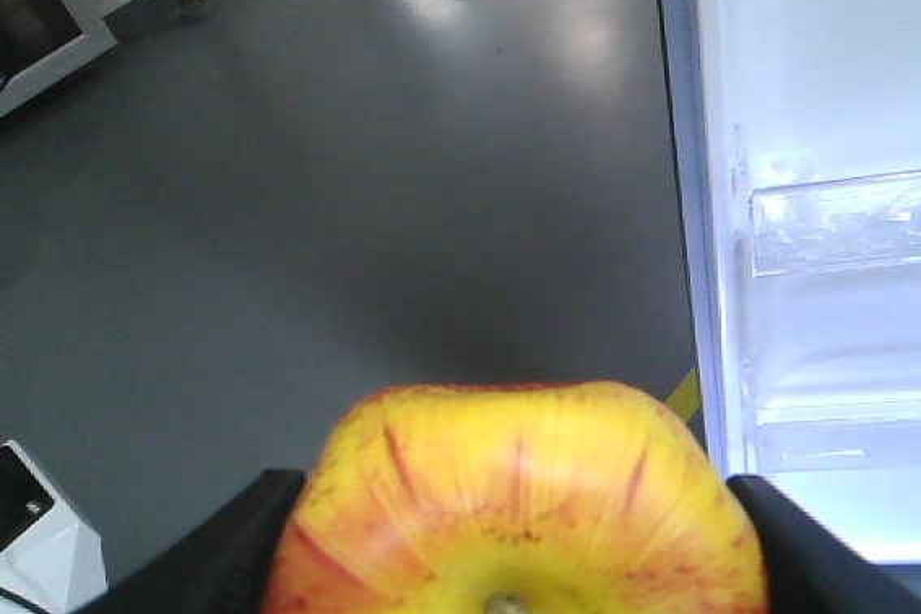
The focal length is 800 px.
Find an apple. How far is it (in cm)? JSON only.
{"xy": [522, 566], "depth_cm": 9.4}
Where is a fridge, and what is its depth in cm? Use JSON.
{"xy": [856, 103], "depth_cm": 58.1}
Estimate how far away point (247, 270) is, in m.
1.981
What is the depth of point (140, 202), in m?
2.325
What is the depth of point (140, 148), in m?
2.552
